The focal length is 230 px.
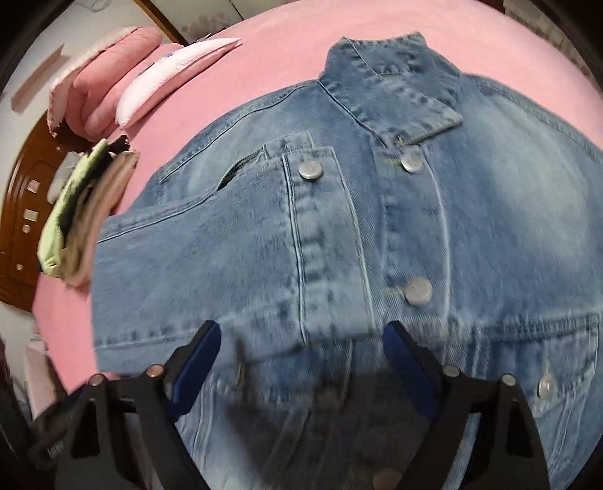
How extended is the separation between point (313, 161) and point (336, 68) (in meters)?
0.133

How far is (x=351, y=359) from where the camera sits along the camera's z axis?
116 mm

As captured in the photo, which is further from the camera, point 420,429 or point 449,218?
point 449,218

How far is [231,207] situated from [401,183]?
126mm

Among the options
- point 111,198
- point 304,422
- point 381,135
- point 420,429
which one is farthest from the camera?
point 111,198

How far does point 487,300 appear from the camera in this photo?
0.321ft

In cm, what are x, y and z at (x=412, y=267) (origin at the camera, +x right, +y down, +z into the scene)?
(6.2, 0.4, 12.0)

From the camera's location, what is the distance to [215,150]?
20.5 cm

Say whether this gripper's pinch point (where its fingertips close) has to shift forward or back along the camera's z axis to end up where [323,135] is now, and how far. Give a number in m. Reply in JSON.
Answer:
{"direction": "forward", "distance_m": 0.038}

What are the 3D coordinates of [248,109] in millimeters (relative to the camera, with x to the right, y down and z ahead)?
(-59, -165, 209)

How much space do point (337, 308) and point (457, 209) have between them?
98mm

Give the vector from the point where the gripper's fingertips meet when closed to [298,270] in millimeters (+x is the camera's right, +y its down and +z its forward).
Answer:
(-4, -31, 10)

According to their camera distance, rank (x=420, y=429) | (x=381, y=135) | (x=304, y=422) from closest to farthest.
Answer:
(x=420, y=429) < (x=304, y=422) < (x=381, y=135)

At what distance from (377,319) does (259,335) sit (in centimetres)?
7.1

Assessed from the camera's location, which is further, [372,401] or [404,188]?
[404,188]

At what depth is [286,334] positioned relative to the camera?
0.131 m

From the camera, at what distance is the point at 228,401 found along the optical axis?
0.129 meters

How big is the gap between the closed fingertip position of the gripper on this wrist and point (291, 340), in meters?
0.013

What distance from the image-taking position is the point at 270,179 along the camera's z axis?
16.8 cm

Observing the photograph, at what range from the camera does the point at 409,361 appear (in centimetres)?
8.1

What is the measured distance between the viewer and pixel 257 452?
110 millimetres

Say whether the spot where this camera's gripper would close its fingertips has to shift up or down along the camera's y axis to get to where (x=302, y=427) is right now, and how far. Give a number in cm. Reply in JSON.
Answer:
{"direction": "down", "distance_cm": 6.2}

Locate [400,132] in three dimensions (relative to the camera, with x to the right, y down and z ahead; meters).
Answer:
(0.076, -0.099, 0.147)

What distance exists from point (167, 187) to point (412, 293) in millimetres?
255

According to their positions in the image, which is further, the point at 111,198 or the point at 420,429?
the point at 111,198

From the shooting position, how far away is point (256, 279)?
14.6cm

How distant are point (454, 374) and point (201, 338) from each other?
10.6 centimetres
